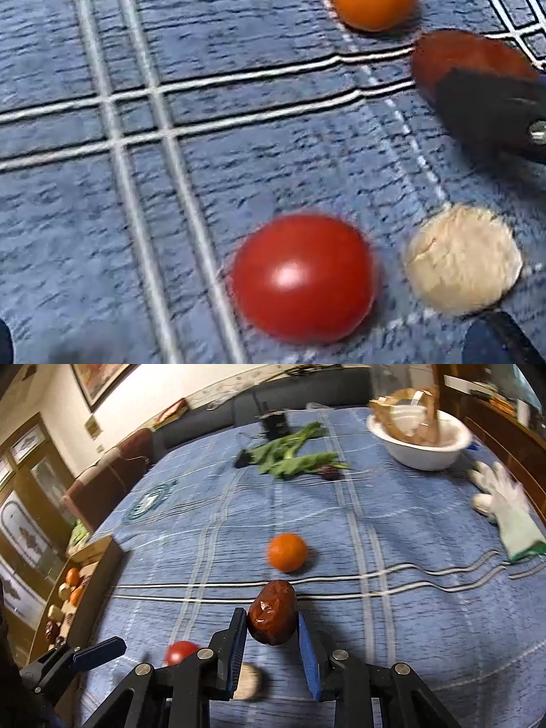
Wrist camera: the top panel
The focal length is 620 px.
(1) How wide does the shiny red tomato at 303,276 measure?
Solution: About 1.3 inches across.
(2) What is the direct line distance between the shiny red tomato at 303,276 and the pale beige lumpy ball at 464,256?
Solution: About 1.8 inches.
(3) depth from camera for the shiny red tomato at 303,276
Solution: 5.0 inches from the camera.
